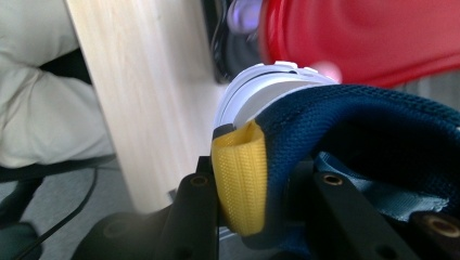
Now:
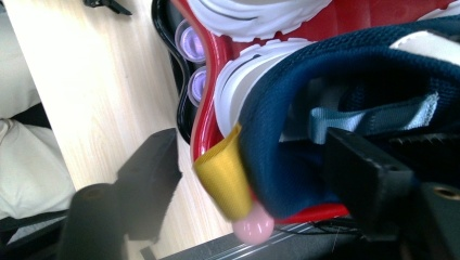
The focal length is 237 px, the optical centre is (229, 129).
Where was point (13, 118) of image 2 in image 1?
[43, 68]
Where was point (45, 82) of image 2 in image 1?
[81, 19]
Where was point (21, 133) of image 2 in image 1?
[50, 81]
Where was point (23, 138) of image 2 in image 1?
[53, 85]
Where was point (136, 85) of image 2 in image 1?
[168, 26]
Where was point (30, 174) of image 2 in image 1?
[62, 118]
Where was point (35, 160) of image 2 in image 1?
[65, 105]
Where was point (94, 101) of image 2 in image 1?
[128, 40]
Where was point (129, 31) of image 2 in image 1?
out of view
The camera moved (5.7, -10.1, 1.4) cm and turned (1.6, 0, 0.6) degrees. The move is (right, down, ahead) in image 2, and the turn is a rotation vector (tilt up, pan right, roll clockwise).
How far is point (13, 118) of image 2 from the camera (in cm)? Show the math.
Same point in image 1: (43, 68)
Lens distortion: small
Corrected for the turn = (43, 68) rotated by (-1.6, 0, -0.6) degrees = (44, 77)
Disparity in y = 77 - 118 = -41 px
Pixels from centre = 77 - 129 = -52 px
Depth = (focal length * move down - pixels from centre * move ahead) / disparity = (237 * (-10.1) - (-52) * 1.4) / (-41) = (-2393.7 - (-72.8)) / (-41) = -2320.9 / (-41) = 56.6 cm
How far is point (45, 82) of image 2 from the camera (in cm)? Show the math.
Same point in image 1: (81, 19)
Lens distortion: small
Corrected for the turn = (81, 19) rotated by (-1.6, 0, -0.6) degrees = (82, 28)
Disparity in y = 28 - 82 = -54 px
Pixels from centre = 28 - 129 = -101 px
Depth = (focal length * move down - pixels from centre * move ahead) / disparity = (237 * (-10.1) - (-101) * 1.4) / (-54) = (-2393.7 - (-141.4)) / (-54) = -2252.3 / (-54) = 41.7 cm
